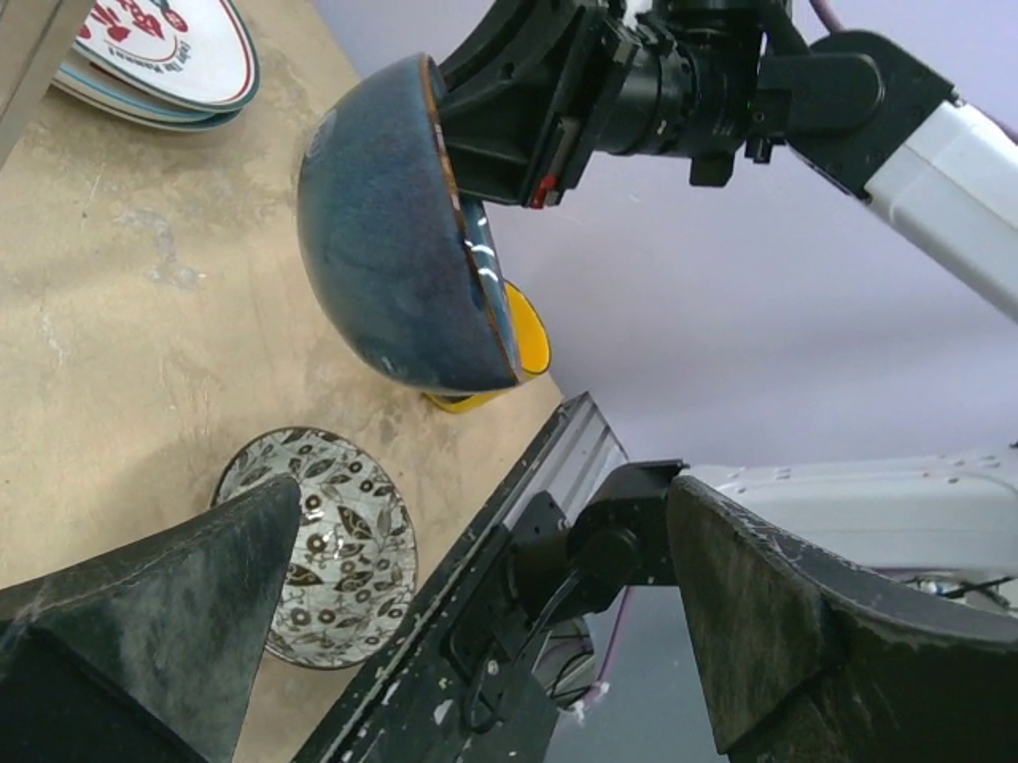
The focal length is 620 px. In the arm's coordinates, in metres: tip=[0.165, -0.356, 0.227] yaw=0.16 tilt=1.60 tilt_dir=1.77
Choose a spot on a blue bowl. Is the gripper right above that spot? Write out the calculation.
Blue bowl: at (401, 263)
Going straight down, the gripper lands at: (97, 695)
Offset right in the image ≈ -0.024 m (measured in the arm's xy plane; from this camera angle, the point appears right of the landing spot)
Offset up in the image ≈ 0.087 m
Image right, in the arm's axes = (cos(yaw), sin(yaw)) = (cos(0.16), sin(0.16)) = (0.987, 0.159)
Image up, in the arm's axes = (-sin(yaw), cos(yaw)) = (-0.159, 0.987)
Move = offset right * image right + offset up * image up = -0.024 * (0.987, 0.159) + 0.087 * (-0.159, 0.987) = (-0.038, 0.082) m
Goal = tip + move = (0.165, -0.356) + (-0.038, 0.082) = (0.127, -0.274) m
Distance to move = sqrt((-0.038)^2 + 0.082^2) = 0.090 m
Lined up (within 0.02 m)? 0.090 >= 0.02, so no
